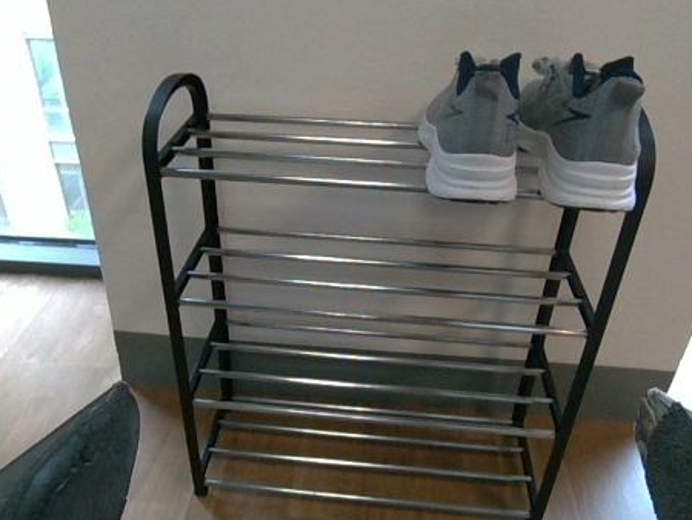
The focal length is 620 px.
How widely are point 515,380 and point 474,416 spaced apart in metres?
0.09

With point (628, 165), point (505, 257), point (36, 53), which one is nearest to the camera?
point (628, 165)

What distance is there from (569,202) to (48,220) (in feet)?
4.54

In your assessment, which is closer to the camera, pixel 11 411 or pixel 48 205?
pixel 11 411

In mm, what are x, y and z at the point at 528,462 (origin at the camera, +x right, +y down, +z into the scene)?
(267, 297, 898)

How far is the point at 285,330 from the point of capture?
0.97 meters

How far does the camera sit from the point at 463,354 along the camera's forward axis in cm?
97.1

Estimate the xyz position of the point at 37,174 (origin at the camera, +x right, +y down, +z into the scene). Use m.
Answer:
(-0.764, -0.211, 1.496)

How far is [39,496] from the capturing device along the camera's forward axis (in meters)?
0.07

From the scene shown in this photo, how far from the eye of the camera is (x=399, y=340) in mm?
963

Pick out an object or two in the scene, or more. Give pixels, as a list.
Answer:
- shoe rack [296, 179]

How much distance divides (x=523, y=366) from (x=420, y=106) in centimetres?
44.5

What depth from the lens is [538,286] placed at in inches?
34.83

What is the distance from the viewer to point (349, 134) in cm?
75.5

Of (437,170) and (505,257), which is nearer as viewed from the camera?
(437,170)

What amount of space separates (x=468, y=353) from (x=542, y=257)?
0.667 feet

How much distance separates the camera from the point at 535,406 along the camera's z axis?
989 mm

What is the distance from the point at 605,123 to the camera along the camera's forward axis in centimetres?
52.1
